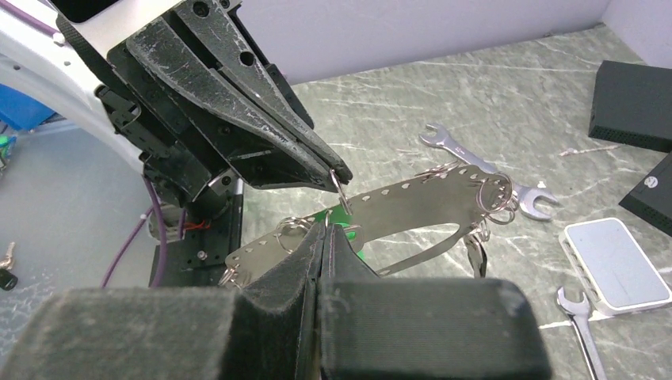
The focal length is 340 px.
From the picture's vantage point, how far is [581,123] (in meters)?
0.529

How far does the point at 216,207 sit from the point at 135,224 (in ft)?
0.489

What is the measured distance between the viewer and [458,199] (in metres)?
0.191

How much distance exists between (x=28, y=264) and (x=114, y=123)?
1.211ft

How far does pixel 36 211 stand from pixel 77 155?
0.125 metres

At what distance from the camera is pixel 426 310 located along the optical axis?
0.105 feet

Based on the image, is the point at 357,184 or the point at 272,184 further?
the point at 357,184

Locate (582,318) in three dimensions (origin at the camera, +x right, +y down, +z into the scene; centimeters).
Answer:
(26.5, 14.4, 37.6)

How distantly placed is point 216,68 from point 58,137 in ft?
2.368

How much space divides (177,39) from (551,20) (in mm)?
745

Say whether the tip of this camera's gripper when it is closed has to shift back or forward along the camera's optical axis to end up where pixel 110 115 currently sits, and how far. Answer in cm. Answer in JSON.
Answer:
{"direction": "forward", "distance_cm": 15.8}

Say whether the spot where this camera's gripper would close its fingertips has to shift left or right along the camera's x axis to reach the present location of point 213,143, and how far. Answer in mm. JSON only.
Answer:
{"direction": "left", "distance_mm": 67}

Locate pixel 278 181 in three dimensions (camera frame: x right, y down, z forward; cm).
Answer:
(-3.6, -0.4, 19.4)

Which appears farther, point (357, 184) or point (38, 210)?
point (38, 210)

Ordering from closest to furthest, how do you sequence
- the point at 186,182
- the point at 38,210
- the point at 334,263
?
the point at 334,263, the point at 186,182, the point at 38,210

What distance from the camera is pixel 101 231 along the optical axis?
0.537m

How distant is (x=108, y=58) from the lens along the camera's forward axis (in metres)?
0.168

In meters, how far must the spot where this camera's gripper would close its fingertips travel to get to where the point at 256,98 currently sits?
0.074

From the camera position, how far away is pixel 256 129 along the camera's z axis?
16.2cm

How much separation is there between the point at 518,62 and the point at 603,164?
0.251m

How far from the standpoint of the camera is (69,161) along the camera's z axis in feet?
2.110

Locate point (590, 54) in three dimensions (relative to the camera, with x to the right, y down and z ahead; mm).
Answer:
(450, -243, 616)

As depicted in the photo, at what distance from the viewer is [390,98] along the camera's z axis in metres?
0.620

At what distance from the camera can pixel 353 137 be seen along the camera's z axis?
57.9 cm

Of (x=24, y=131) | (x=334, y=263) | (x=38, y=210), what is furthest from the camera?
(x=24, y=131)

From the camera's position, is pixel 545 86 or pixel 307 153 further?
pixel 545 86

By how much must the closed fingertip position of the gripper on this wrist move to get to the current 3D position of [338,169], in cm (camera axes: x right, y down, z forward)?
(0.4, -2.7, 0.7)
